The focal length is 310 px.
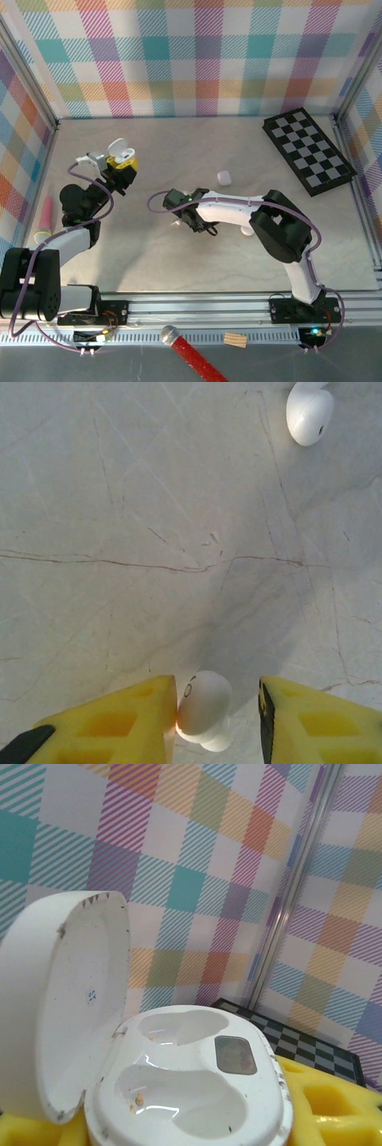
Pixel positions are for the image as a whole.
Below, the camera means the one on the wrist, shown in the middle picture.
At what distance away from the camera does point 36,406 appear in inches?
3.14

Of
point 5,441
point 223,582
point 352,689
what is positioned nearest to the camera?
point 5,441

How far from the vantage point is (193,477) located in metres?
0.094

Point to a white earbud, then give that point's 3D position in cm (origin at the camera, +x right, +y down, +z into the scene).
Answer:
(203, 704), at (0.4, 3.8, 8.9)

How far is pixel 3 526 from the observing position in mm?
81

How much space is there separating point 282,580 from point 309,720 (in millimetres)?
51

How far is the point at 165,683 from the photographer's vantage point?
0.276 feet

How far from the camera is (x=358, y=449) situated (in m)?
0.112

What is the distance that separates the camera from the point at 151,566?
9.4cm

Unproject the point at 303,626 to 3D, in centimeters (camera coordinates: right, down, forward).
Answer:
(4.2, 2.0, 11.4)

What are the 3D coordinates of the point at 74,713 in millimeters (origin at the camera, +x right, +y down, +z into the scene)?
(-26, 31, 71)

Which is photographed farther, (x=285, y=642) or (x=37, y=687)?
(x=285, y=642)

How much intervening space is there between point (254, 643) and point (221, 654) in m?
0.013

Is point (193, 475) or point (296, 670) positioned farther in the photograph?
point (296, 670)

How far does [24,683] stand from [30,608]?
2.1 cm

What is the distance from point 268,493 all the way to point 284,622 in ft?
0.152

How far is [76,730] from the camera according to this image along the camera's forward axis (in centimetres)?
6.4

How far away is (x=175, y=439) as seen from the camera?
9.1cm
